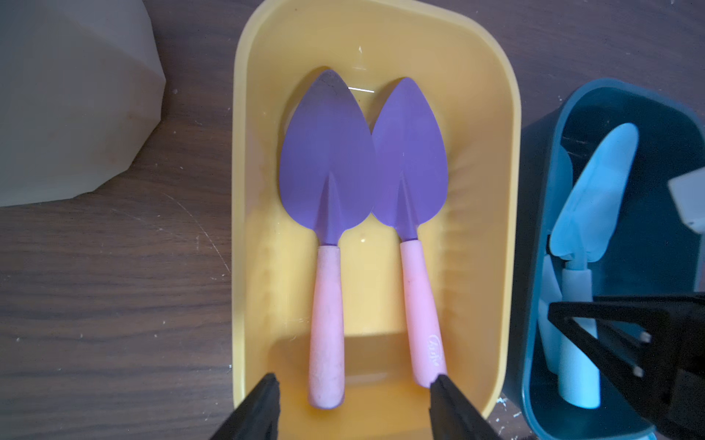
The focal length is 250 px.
remaining stroke from fingertips to the yellow box at pixel x=241, y=191	2.0 inches
planar TCP move to the yellow box at pixel x=241, y=191	Left by 2.1 inches and up by 2.0 inches
